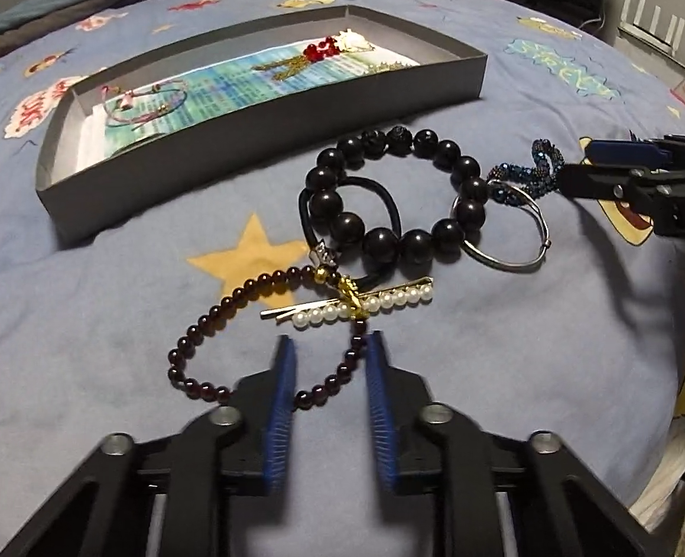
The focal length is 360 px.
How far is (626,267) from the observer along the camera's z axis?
15.3 centimetres

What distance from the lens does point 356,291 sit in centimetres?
13.4

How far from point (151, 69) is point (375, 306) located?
0.965 feet

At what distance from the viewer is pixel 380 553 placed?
8.7 cm

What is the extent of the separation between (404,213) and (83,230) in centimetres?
15.7

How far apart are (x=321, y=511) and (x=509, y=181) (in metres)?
0.175

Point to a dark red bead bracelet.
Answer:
(237,339)

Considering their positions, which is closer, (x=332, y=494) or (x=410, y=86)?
(x=332, y=494)

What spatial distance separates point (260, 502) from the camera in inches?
3.74

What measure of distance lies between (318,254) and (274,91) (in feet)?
0.549

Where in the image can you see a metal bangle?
(509, 244)

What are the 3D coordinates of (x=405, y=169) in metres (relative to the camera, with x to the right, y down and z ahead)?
(0.032, -0.055, 0.176)

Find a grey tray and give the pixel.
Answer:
(237,149)

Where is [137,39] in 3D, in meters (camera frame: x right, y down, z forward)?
(-0.324, -0.374, 0.415)

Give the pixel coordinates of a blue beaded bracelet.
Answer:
(526, 171)

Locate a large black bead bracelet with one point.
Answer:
(391, 197)

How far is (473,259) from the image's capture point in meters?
0.151

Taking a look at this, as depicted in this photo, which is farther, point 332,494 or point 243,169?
point 243,169

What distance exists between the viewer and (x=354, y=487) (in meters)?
0.100

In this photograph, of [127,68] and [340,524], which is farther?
[127,68]

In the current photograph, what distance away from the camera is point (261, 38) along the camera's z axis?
0.290 meters

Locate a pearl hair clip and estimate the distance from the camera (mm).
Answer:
[389,300], 139 mm

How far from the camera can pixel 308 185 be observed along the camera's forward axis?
0.516ft
